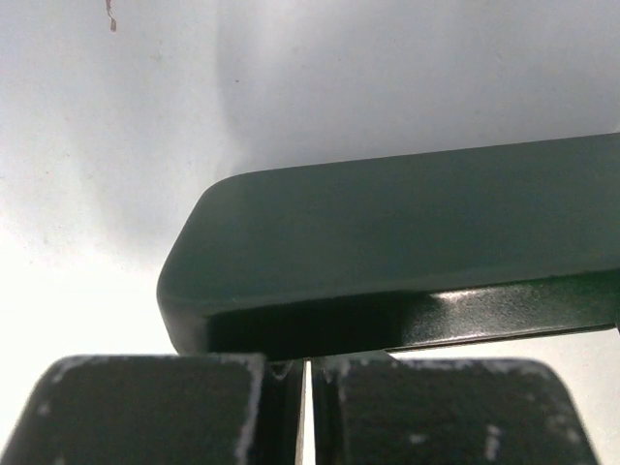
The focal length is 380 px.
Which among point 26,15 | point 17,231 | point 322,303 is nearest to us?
point 322,303

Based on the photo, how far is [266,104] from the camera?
0.131 meters

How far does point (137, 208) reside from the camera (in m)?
0.146

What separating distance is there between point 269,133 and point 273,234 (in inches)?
2.56

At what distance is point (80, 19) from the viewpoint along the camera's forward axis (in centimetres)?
11.6

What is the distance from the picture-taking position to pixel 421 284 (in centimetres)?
6.7

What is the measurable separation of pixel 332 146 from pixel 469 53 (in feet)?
0.181

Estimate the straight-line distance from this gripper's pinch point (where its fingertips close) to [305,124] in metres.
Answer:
0.059

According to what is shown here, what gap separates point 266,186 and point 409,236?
4.5cm

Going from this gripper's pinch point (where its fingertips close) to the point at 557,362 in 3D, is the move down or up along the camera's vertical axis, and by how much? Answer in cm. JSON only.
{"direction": "down", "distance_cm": 4.9}

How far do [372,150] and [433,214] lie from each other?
2.57 inches

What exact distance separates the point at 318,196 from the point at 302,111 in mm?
51

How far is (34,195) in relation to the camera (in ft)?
0.465

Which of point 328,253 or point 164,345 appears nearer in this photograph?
point 328,253

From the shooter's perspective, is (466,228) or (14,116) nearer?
(466,228)

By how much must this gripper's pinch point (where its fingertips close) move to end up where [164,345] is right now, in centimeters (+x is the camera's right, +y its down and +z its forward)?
(-6.9, 3.5, 3.0)

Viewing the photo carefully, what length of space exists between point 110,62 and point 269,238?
0.090 metres

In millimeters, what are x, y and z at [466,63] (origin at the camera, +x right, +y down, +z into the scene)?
(52, -59, 128)

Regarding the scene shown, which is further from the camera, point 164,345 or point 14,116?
point 164,345

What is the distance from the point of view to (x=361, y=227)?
8.0 cm

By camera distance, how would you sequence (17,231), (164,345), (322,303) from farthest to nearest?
(164,345), (17,231), (322,303)

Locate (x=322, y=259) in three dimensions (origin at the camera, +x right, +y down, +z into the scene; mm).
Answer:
(2, 5, 73)

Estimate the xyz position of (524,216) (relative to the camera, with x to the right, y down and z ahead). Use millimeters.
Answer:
(43, -4, 77)

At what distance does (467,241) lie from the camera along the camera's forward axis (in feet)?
0.235

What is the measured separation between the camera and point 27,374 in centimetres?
18.4

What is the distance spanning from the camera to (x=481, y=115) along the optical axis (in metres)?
0.136

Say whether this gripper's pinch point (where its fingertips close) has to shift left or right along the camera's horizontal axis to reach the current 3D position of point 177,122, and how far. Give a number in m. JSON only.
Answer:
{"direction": "left", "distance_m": 0.046}
